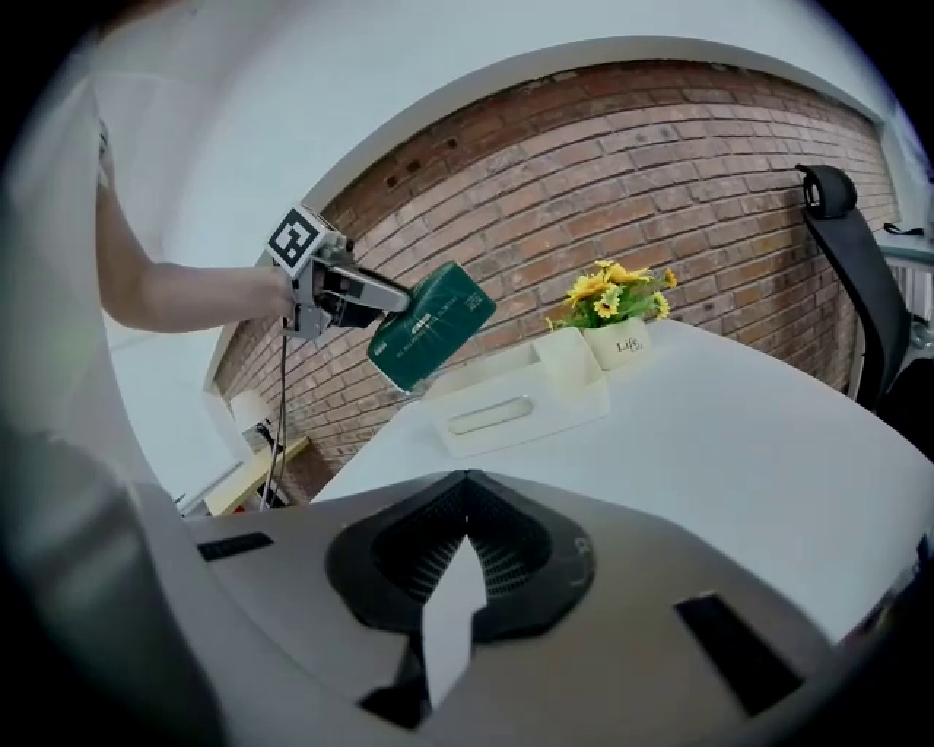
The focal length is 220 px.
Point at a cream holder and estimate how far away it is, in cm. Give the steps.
Position in the image: (511, 403)
Opposite edges: (434, 426), (599, 366)
Apparent size = √((599 − 434)² + (426 − 366)²) = 176 px
True size ≈ 24.1 cm
Depth = focal length × true size ÷ apparent size = 220 × 24.1 ÷ 176 = 30.1 cm
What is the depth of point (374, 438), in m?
0.544
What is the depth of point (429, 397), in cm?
33.5
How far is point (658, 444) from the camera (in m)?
0.180
